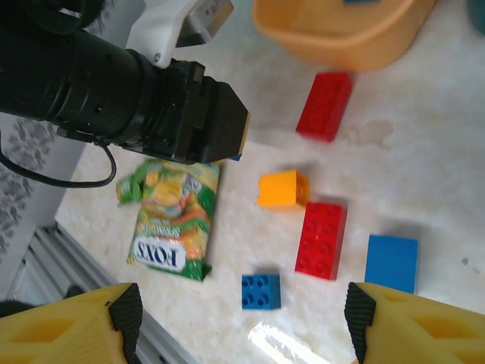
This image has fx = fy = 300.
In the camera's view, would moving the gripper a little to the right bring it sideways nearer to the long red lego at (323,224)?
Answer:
yes
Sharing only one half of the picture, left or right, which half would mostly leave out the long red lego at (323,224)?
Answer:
left
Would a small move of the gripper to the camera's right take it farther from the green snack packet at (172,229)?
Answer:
yes
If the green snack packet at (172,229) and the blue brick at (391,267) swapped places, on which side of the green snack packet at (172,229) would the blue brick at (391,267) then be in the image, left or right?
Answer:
left
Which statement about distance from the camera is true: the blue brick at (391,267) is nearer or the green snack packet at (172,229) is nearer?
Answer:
the blue brick is nearer
